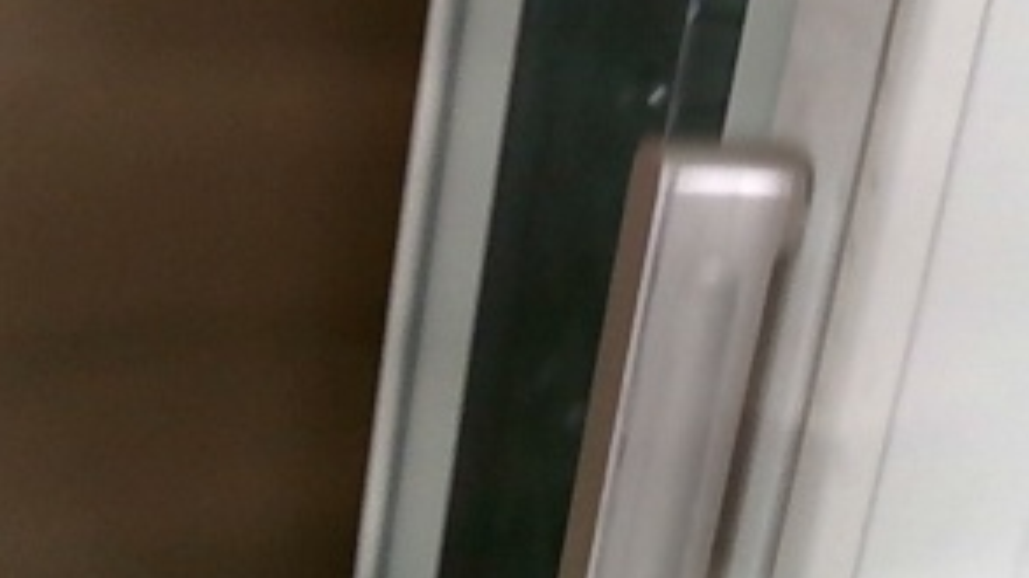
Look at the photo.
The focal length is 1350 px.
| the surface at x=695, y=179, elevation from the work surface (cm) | 18.8 |
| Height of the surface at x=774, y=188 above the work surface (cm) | 19.0 |
